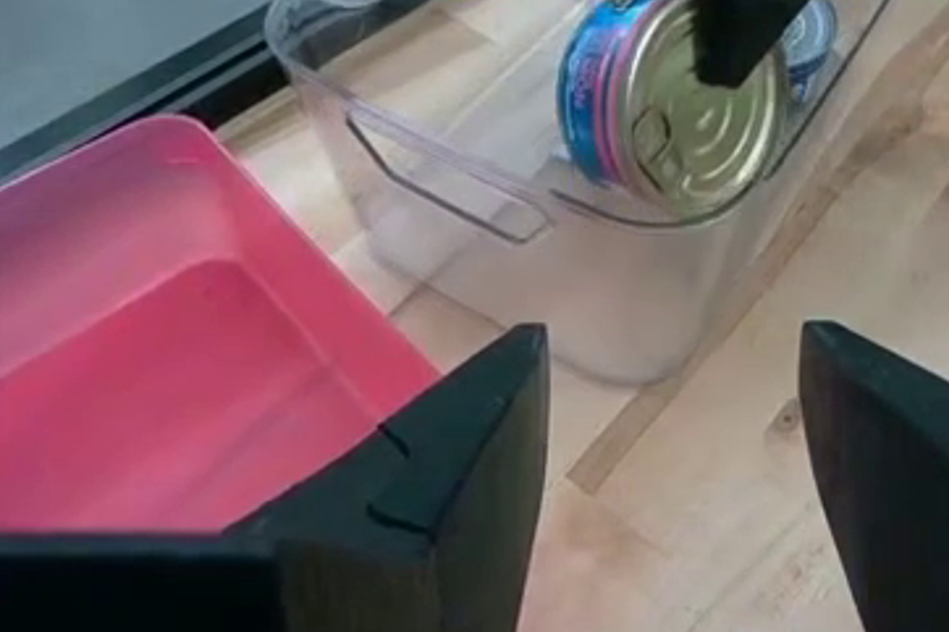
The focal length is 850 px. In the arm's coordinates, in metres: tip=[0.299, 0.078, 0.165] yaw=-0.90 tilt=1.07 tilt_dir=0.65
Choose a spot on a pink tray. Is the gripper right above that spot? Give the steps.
Pink tray: at (98, 357)
Where the gripper would land: below the image
Error right in the image ~ -0.188 m
Error up in the image ~ 0.104 m
Image right, in the arm's axes = (cos(yaw), sin(yaw)) = (cos(-0.90), sin(-0.90)) = (0.622, -0.783)
Image up, in the arm's axes = (-sin(yaw), cos(yaw)) = (0.783, 0.622)
Move = error right * image right + error up * image up = -0.188 * (0.622, -0.783) + 0.104 * (0.783, 0.622) = (-0.036, 0.212) m
New position = tip + move = (0.299, 0.078) + (-0.036, 0.212) = (0.263, 0.290) m
Length of the move = sqrt((-0.036)**2 + 0.212**2) = 0.215 m
Lined up (within 0.02 m)? 0.215 >= 0.02, so no
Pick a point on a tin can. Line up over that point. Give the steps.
Tin can: at (667, 135)
Where the gripper would land: below the image
Error right in the image ~ 0.014 m
Error up in the image ~ 0.148 m
Image right, in the arm's axes = (cos(yaw), sin(yaw)) = (cos(-0.90), sin(-0.90)) = (0.622, -0.783)
Image up, in the arm's axes = (-sin(yaw), cos(yaw)) = (0.783, 0.622)
Move = error right * image right + error up * image up = 0.014 * (0.622, -0.783) + 0.148 * (0.783, 0.622) = (0.125, 0.081) m
New position = tip + move = (0.299, 0.078) + (0.125, 0.081) = (0.424, 0.159) m
Length of the move = sqrt(0.125**2 + 0.081**2) = 0.149 m
Lined up to begin with (within 0.02 m)? 0.149 >= 0.02, so no
